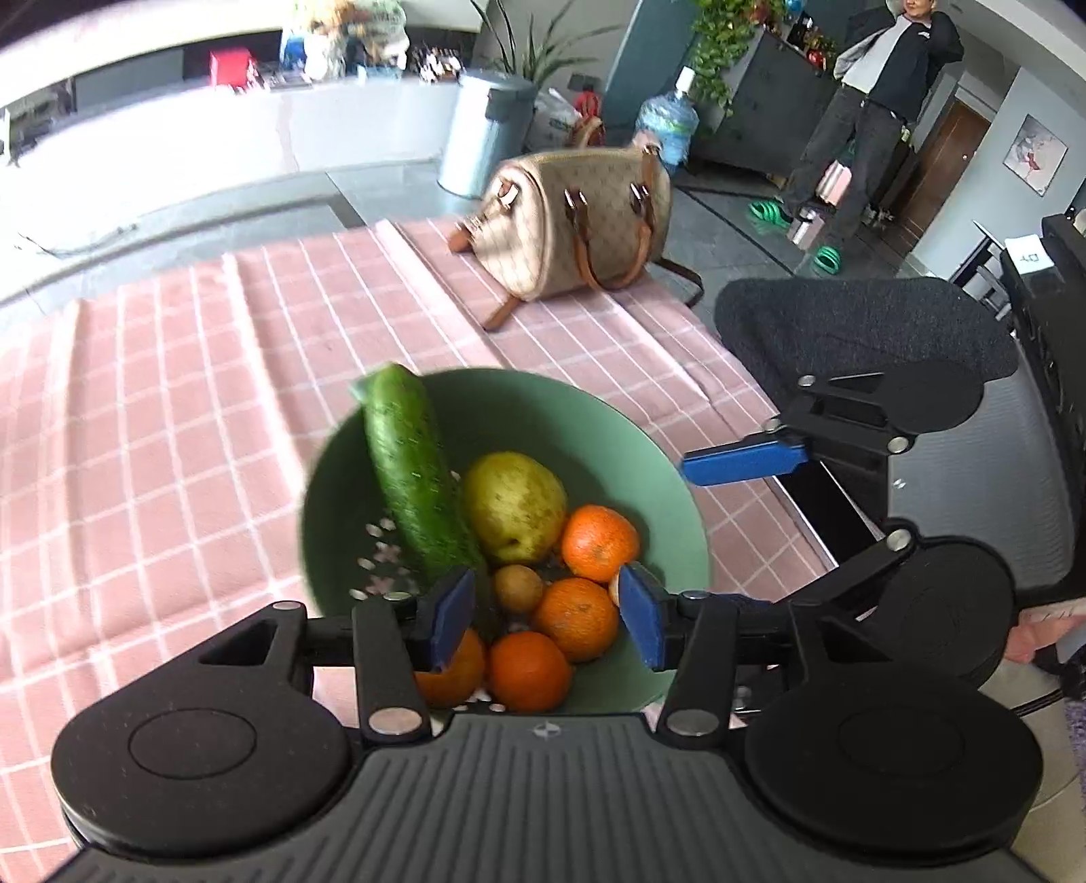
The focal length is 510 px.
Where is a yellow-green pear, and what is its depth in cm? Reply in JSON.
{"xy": [513, 507], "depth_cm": 25.1}
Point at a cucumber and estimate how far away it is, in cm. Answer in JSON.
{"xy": [414, 475], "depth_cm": 22.1}
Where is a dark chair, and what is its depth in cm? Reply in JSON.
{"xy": [855, 333], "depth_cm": 39.8}
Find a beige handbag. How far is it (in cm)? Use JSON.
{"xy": [577, 217], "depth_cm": 41.0}
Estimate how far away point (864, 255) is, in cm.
275.1
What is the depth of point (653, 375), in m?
0.44
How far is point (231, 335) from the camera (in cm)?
33.8
